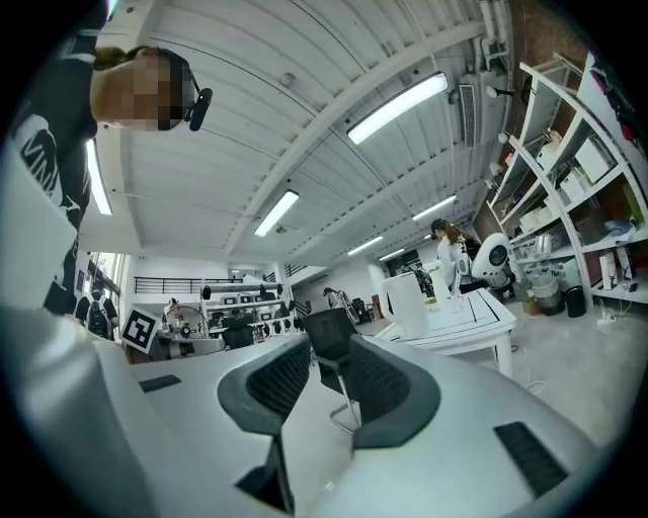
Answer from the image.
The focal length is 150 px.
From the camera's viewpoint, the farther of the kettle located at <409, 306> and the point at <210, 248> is the point at <210, 248>.
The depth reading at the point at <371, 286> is 5.00 meters.
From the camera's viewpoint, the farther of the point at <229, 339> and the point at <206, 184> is the point at <229, 339>.
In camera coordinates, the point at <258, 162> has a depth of 1.77 meters.
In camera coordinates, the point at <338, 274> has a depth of 5.70 meters.
